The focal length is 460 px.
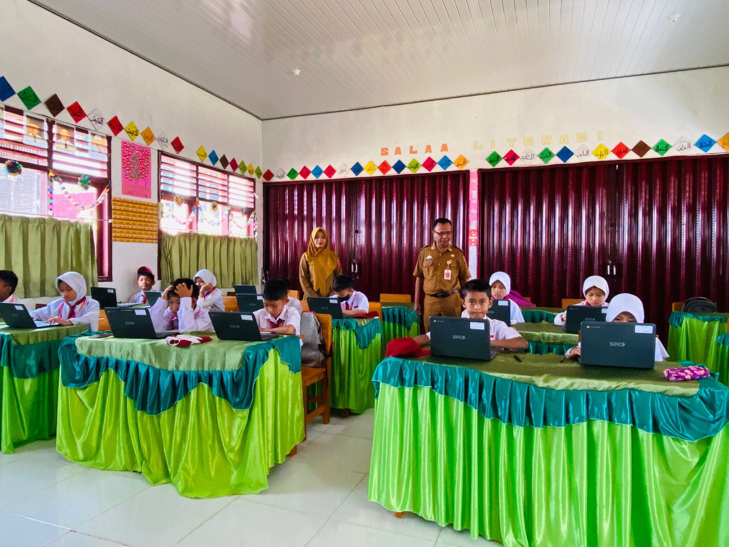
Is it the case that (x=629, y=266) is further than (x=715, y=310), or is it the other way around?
(x=629, y=266)

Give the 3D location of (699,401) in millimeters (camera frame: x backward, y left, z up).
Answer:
(-1694, -1230, -470)

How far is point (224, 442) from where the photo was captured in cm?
245

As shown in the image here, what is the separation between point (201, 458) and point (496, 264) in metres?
4.98

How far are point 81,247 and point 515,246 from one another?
528cm

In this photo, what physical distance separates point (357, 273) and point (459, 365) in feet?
16.9

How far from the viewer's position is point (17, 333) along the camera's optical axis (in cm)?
296

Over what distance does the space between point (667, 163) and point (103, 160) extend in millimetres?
6689

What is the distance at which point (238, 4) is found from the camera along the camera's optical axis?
13.9ft

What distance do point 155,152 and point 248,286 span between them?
6.61 feet

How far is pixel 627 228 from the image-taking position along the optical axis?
5926 millimetres

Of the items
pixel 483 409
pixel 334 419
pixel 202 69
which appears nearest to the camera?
pixel 483 409

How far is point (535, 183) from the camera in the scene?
6.25 meters

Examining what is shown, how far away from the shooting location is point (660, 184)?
5766 millimetres

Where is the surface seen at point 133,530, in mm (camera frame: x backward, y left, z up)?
(-2150, 1076, -1197)

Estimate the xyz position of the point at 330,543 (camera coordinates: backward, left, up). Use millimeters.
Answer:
(-2068, 152, -1211)

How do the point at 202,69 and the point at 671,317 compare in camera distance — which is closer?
the point at 671,317

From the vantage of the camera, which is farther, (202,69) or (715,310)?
(202,69)

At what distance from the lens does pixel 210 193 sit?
21.8 feet

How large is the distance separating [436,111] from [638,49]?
2541mm

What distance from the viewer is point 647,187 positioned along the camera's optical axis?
5828mm

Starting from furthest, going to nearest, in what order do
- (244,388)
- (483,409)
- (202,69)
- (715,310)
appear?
(202,69) → (715,310) → (244,388) → (483,409)

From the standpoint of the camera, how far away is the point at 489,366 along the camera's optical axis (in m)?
2.10
